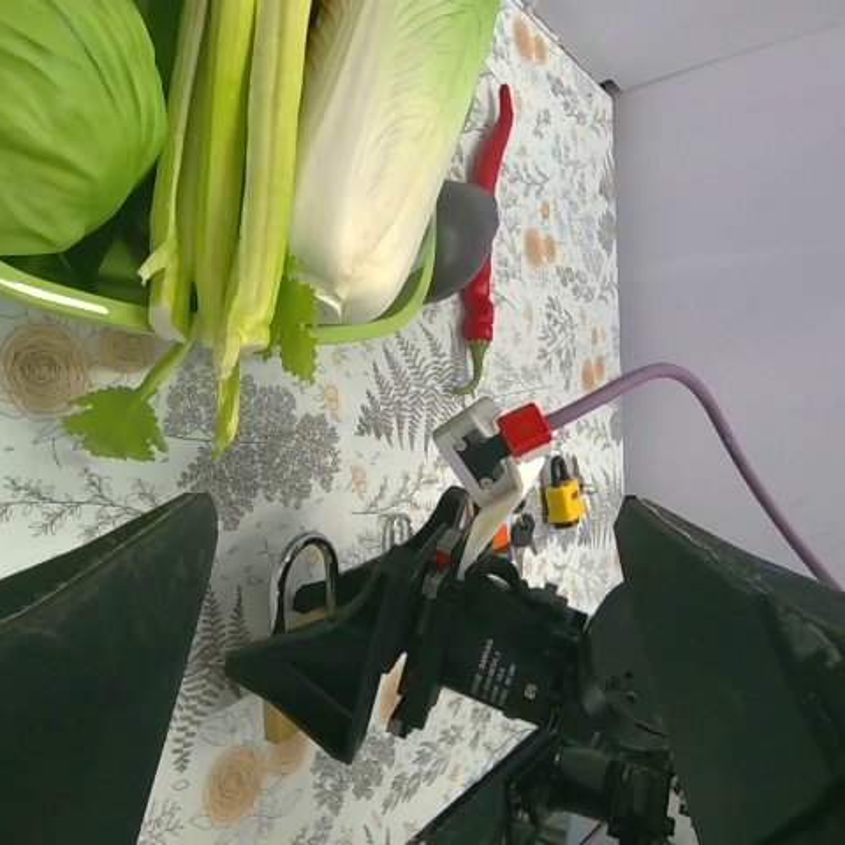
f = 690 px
Operator: How far ahead of the fingertips, along the approach axis, is the red chili? [metres]
Robot: about 0.335 metres
Operator: How far apart sideways are the gripper tips and the red chili, and in what direction? [metres]
Robot: right by 0.043 metres
